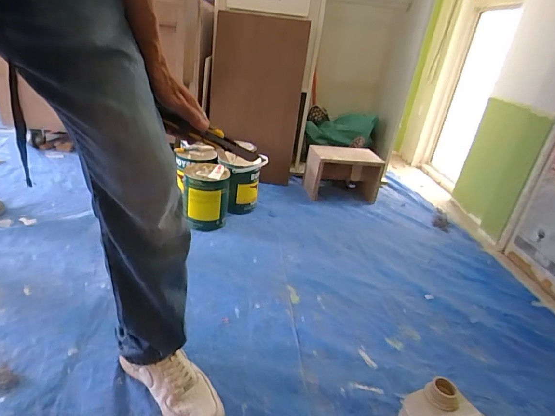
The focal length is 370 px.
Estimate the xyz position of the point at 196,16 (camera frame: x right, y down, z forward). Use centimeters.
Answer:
(-35.2, -82.9, 157.0)

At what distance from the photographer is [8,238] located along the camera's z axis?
1112mm

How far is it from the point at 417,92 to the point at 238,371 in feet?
7.592

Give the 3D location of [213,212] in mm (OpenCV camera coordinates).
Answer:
(-233, 18, 1320)

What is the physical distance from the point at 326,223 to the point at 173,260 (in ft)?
3.325

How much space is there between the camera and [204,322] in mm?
927

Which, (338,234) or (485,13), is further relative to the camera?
(485,13)

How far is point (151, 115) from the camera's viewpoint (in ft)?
1.610

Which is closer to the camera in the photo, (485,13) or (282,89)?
(282,89)

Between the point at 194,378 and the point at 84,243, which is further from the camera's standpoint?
the point at 84,243

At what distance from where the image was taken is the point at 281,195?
1711mm

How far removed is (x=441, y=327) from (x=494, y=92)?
114.4cm

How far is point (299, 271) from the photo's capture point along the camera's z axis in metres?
1.217

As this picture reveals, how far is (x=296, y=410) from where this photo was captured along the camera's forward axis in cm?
75.5

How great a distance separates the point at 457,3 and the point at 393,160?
98.4cm

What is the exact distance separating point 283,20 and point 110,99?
1489 millimetres

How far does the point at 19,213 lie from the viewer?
1.299 m

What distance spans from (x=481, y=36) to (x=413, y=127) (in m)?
0.643

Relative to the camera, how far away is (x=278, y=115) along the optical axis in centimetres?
174.0

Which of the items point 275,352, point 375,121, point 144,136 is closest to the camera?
point 144,136

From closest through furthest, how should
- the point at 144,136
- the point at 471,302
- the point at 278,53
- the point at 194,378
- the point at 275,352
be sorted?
the point at 144,136 → the point at 194,378 → the point at 275,352 → the point at 471,302 → the point at 278,53

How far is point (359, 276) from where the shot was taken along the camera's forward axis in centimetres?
123.0

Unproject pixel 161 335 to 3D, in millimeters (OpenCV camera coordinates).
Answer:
(-206, 226, 639)
